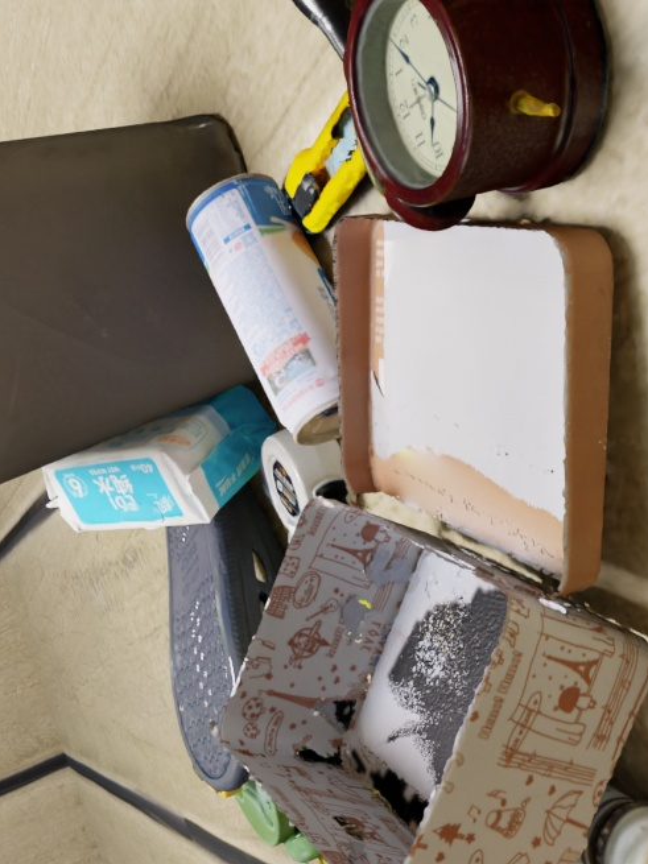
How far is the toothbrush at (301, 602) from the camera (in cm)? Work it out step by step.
Edges: (310, 563), (308, 658)
Physical size across the view ≈ 6.2 cm
Size in the image = √((310 - 308)² + (658 - 563)²) = 95 px
Focal length ≈ 1210 px
Depth = focal length × physical size / size in the image = 1210 × 6.2 / 95 = 79.0 cm
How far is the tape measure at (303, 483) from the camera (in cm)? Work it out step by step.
Edges: (287, 430), (287, 531)
Physical size across the view ≈ 5.7 cm
Size in the image = 531 - 430 = 101 px
Depth = focal length × physical size / size in the image = 1210 × 5.7 / 101 = 68.3 cm
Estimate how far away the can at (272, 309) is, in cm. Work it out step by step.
Edges: (218, 183), (339, 436)
Physical size across the view ≈ 14.2 cm
Size in the image = √((339 - 218)² + (436 - 183)²) = 280 px
Depth = focal length × physical size / size in the image = 1210 × 14.2 / 280 = 61.4 cm
